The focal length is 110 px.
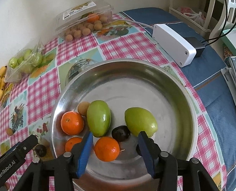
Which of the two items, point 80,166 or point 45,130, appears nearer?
point 80,166

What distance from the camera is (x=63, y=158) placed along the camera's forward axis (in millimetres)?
62

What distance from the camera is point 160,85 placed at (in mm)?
175

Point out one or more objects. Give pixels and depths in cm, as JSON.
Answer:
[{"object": "small brown fruit", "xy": [82, 108], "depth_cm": 17.1}, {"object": "metal bowl", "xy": [150, 83], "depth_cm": 18.4}, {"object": "dark plum", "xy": [120, 133], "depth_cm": 14.4}, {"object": "white box", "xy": [173, 44], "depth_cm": 18.7}]

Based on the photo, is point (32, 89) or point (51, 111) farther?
point (32, 89)

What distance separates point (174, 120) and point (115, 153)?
105 mm

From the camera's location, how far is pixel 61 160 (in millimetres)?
59

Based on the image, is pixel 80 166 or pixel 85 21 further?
pixel 85 21

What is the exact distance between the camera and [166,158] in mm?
64

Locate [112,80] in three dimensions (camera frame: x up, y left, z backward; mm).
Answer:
(27, 10, -200)

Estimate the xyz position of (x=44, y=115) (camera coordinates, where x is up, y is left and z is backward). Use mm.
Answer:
(-42, 163, -199)

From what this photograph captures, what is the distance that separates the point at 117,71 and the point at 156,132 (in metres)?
0.12

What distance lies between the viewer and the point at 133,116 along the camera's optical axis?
0.14 metres

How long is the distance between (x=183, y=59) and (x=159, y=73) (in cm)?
7.5

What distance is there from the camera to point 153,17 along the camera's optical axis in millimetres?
302

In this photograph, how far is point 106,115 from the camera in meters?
0.15

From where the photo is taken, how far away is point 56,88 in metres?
0.22

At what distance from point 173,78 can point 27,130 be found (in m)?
0.33
